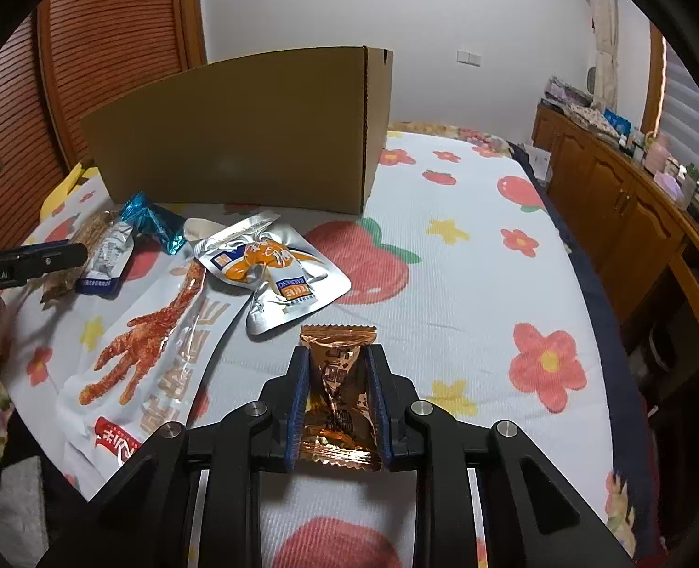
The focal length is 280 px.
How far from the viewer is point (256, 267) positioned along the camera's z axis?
0.488 ft

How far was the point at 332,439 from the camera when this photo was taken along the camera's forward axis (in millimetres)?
96

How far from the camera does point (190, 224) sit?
0.171m

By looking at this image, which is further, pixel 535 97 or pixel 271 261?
pixel 535 97

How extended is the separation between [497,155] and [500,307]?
0.284 m

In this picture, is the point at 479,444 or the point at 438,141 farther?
the point at 438,141

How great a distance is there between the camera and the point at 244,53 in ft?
4.972

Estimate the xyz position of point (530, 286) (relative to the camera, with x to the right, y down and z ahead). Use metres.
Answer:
(0.123, 0.002, 0.163)

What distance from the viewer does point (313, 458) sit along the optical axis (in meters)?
0.089

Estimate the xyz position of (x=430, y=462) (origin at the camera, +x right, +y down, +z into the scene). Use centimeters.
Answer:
(2.1, 4.4, 5.8)

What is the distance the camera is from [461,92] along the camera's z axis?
5.181 feet

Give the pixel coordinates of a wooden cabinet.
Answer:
[611, 201]

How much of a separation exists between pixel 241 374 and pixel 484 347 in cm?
12.3

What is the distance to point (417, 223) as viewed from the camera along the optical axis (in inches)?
8.07

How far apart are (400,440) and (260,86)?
0.197m

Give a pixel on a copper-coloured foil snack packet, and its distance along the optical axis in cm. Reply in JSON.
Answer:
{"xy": [337, 384], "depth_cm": 11.1}

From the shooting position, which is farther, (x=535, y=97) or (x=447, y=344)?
(x=535, y=97)

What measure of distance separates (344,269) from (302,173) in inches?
3.13

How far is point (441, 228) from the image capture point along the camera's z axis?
202 millimetres
